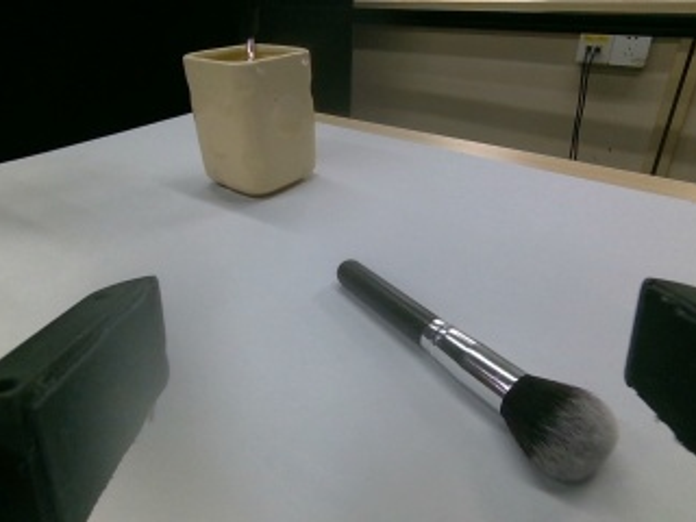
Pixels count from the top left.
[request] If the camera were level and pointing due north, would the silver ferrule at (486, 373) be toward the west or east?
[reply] east
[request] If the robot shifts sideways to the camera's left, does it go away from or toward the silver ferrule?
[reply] away from
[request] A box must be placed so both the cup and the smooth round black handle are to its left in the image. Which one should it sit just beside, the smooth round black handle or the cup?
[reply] the smooth round black handle
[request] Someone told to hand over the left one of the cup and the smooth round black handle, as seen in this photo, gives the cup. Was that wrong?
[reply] no
